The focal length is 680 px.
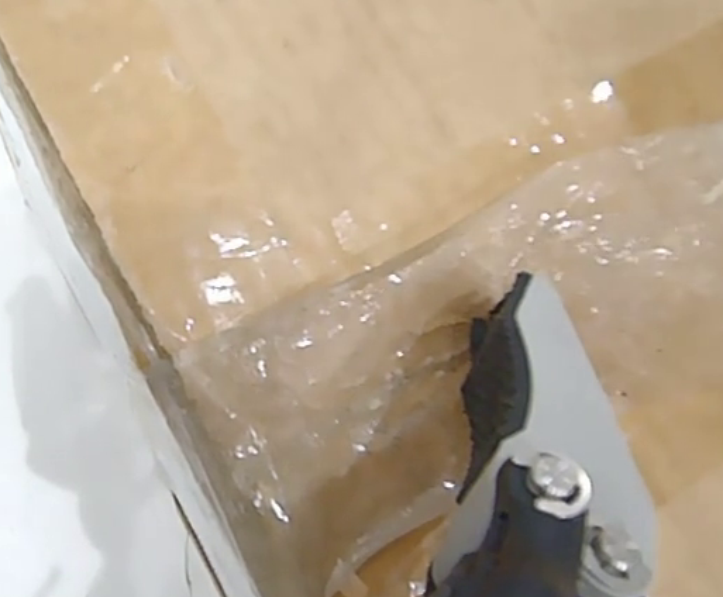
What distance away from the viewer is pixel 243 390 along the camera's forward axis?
11.1 centimetres

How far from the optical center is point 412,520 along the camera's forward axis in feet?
0.40

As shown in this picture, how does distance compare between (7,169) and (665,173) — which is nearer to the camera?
(665,173)

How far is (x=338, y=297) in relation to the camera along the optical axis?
0.392 ft

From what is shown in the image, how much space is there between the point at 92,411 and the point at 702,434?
7.56 inches

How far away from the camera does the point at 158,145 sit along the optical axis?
114mm

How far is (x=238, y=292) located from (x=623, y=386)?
0.230ft

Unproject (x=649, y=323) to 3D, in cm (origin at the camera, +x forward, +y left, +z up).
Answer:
(13.7, -4.9, -0.4)

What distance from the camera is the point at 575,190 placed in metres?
0.14

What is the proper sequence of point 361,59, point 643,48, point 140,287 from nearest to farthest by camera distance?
1. point 140,287
2. point 361,59
3. point 643,48

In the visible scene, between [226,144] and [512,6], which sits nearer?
[226,144]

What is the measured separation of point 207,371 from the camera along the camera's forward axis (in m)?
0.11

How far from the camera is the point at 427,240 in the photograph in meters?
0.13

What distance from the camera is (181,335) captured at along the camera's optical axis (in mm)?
109

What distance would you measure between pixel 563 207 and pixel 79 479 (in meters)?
0.19

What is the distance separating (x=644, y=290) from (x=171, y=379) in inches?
3.35

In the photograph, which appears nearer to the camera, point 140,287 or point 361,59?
point 140,287

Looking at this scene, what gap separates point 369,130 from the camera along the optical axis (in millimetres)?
130

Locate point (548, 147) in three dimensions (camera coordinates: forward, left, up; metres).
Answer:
(0.144, -0.035, 0.029)

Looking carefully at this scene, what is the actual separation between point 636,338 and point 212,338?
0.247ft

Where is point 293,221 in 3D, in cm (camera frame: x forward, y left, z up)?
(12.1, 1.1, 1.3)

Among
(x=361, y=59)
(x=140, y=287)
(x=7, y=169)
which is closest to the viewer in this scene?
(x=140, y=287)
